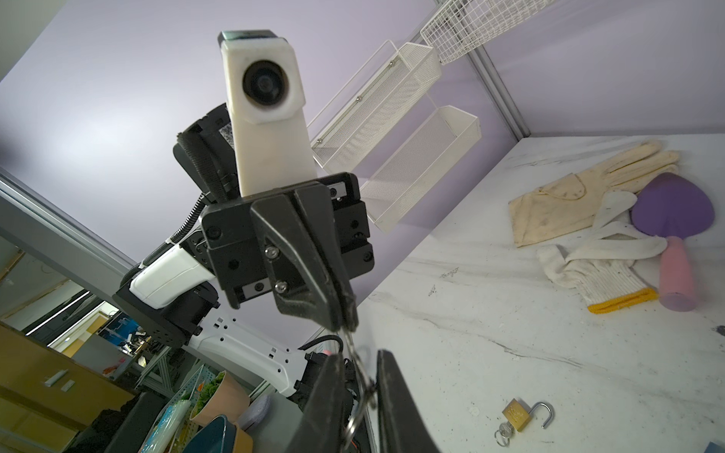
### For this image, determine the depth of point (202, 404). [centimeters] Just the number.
81.1

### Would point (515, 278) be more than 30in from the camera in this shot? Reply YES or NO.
NO

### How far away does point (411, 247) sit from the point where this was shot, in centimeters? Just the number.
80.1

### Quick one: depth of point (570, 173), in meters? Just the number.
0.517

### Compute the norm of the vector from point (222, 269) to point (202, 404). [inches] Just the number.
36.3

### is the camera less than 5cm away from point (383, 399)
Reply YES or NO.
NO

